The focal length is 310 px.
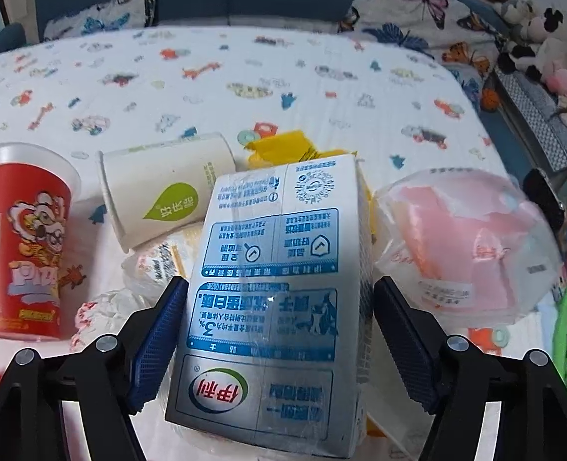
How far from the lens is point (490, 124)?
2.804ft

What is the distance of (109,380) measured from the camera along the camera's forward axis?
0.061 meters

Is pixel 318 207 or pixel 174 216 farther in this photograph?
pixel 174 216

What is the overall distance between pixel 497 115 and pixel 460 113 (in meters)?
0.864

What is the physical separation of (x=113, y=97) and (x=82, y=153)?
0.093 m

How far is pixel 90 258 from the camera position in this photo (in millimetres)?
191

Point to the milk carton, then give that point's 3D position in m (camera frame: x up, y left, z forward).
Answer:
(274, 303), at (-0.024, 0.003, 0.098)

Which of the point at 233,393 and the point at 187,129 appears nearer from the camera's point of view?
the point at 233,393

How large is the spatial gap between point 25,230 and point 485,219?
282 millimetres

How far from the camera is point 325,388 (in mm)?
81

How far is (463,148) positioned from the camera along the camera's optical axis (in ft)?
0.956

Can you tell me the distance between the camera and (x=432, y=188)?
0.190 m

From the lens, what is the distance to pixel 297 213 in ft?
0.365

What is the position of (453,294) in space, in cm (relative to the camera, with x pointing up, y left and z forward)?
(-4.2, -10.5, 16.7)

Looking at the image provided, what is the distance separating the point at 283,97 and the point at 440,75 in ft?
0.877

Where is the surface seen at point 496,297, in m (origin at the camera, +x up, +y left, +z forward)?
(-0.042, -0.124, 0.146)

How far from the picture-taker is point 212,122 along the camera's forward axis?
0.904ft
